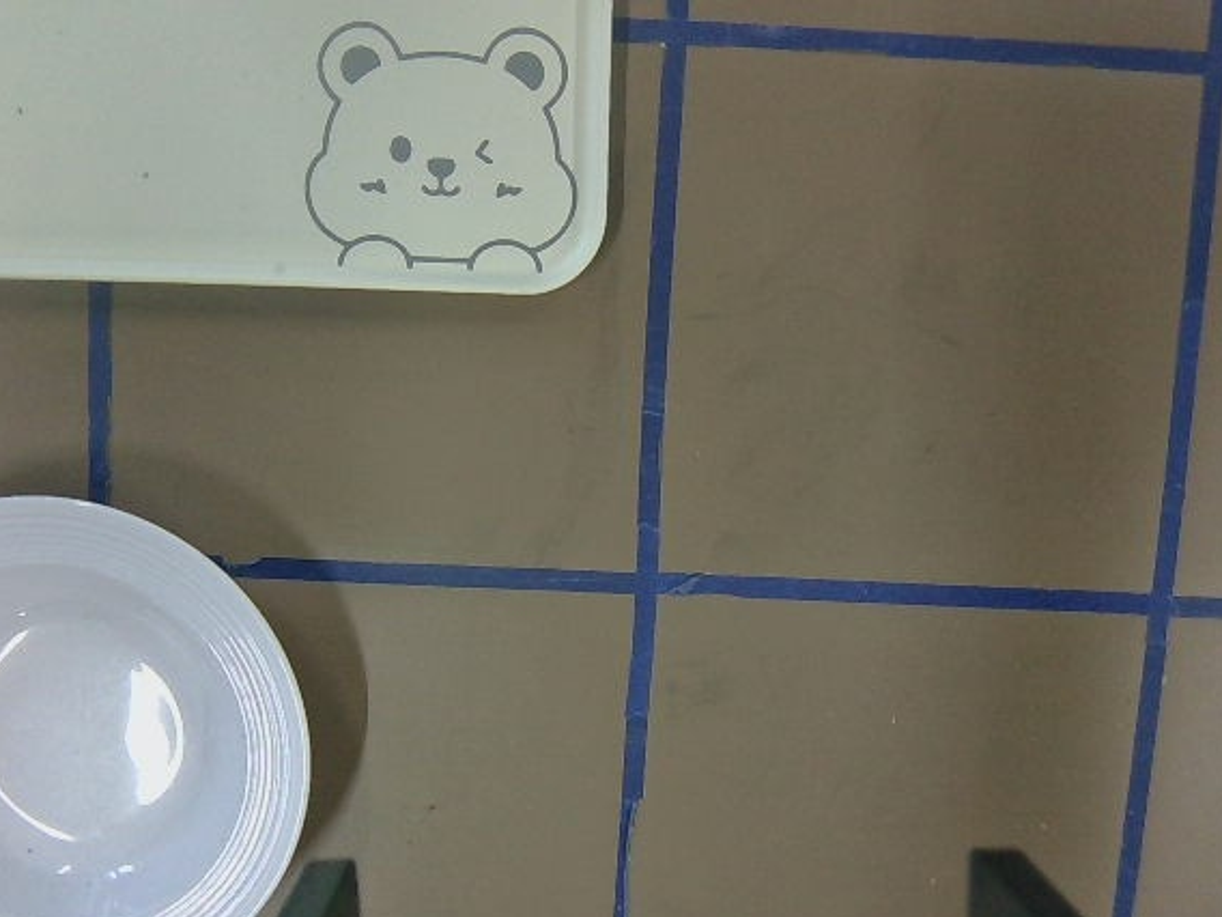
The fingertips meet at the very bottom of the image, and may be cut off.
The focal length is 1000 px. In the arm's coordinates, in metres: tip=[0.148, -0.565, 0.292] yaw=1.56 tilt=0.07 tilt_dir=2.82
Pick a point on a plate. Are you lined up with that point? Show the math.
Plate: at (102, 754)
Going straight down, the gripper lands at: (599, 612)
Gap right in the image ≈ -0.226 m
Gap up in the image ≈ -0.060 m
Image right, in the arm's axes = (cos(yaw), sin(yaw)) = (cos(1.56), sin(1.56)) = (0.011, 1.000)
Image up, in the arm's axes = (-sin(yaw), cos(yaw)) = (-1.000, 0.011)
Move = gap right · image right + gap up · image up = -0.226 · (0.011, 1.000) + (-0.060) · (-1.000, 0.011) = (0.058, -0.227) m
New position = tip + move = (0.148, -0.565) + (0.058, -0.227) = (0.206, -0.792) m
Distance to move = √(0.058² + (-0.227)²) = 0.234 m
Lined up (within 0.02 m)? 0.234 ≥ 0.02, so no
